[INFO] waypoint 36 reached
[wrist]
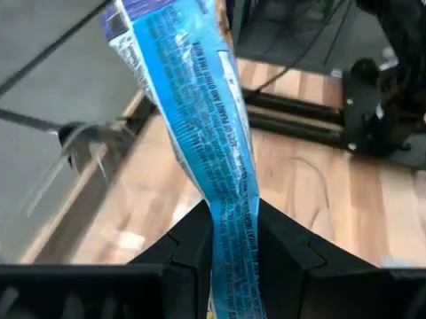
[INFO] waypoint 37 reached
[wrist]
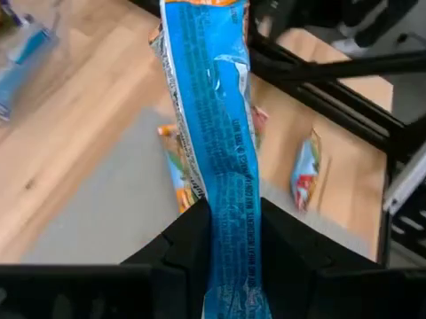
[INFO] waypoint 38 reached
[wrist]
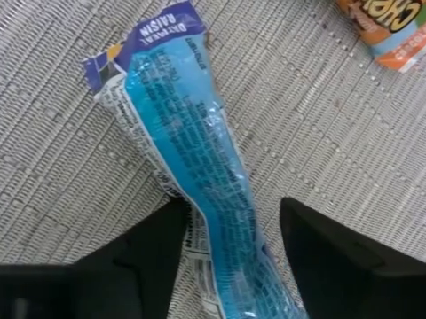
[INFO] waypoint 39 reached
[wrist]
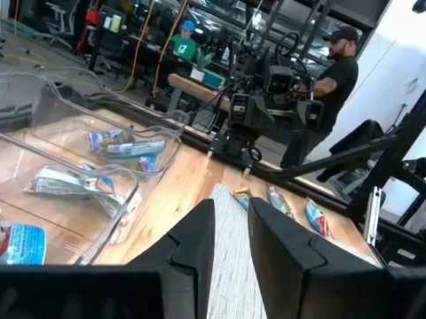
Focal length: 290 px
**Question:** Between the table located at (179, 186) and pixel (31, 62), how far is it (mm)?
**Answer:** Roughly 3957 millimetres.

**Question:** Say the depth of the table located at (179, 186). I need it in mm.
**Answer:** Roughly 531 millimetres.

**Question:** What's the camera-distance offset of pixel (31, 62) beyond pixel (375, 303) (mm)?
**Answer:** Roughly 3511 millimetres.

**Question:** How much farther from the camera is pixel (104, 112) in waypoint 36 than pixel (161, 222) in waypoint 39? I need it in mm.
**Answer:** 1204 millimetres.

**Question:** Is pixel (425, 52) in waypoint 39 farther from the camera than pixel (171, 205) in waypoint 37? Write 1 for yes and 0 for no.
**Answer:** 1

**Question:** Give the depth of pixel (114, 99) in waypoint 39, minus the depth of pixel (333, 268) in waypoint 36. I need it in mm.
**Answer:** 738 millimetres.

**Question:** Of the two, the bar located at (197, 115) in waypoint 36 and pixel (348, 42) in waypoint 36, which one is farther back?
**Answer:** Pixel (348, 42) in waypoint 36.

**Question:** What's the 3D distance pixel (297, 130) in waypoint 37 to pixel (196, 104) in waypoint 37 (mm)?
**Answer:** Roughly 385 millimetres.

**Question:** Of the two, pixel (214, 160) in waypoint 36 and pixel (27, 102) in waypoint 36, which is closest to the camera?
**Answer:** Pixel (214, 160) in waypoint 36.

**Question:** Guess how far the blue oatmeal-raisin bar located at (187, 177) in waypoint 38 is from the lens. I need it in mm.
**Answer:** Roughly 86 millimetres.

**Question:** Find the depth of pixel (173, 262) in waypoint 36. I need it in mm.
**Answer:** Roughly 61 millimetres.

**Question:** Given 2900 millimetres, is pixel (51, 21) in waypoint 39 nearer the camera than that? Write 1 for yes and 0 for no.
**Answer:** 0

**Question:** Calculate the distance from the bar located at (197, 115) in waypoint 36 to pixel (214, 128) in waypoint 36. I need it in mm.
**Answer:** Roughly 6 millimetres.

